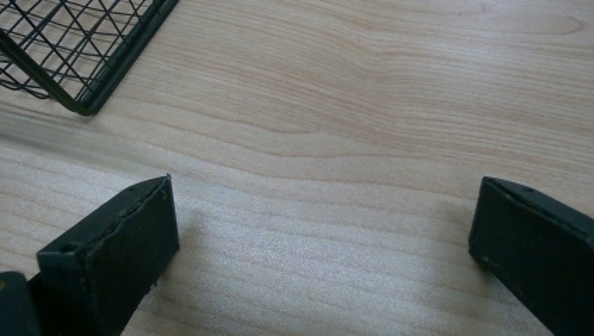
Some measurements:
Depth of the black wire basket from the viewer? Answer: roughly 0.134 m
